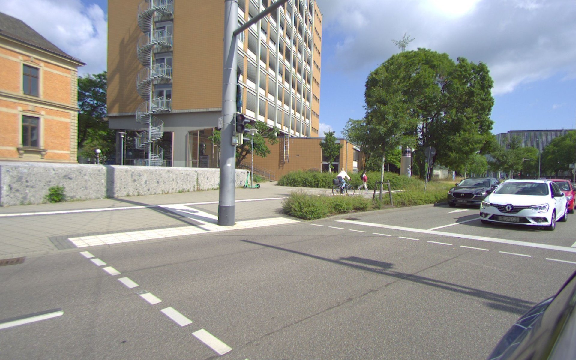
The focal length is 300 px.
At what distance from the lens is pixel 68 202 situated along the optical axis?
11233 millimetres

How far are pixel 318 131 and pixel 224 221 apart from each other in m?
65.3

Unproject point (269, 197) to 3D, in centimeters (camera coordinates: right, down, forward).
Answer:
(-77, 104, 1548)

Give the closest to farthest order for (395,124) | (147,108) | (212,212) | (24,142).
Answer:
(212,212)
(395,124)
(24,142)
(147,108)

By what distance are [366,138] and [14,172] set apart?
44.0 feet

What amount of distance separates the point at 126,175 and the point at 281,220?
8368mm

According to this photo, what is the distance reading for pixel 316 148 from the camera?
111 feet

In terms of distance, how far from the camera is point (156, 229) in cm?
769

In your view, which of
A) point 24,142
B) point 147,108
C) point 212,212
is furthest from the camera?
point 147,108

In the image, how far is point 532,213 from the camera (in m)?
8.41

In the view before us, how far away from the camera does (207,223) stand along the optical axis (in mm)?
8539

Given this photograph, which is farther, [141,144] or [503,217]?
[141,144]

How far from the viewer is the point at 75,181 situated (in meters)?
11.8

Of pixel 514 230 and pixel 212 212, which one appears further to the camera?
pixel 212 212

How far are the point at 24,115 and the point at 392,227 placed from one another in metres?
30.3

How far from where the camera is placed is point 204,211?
10.4 m

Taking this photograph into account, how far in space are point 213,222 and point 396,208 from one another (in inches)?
319

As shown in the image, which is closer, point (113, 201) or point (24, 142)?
point (113, 201)

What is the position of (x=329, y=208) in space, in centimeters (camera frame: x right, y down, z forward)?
(159, 108, 1043)

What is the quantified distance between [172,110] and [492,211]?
1307 inches

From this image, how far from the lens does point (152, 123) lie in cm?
3617

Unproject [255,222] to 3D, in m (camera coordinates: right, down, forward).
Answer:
(-0.89, 1.34, 9.13)

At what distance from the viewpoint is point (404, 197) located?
14.7 metres
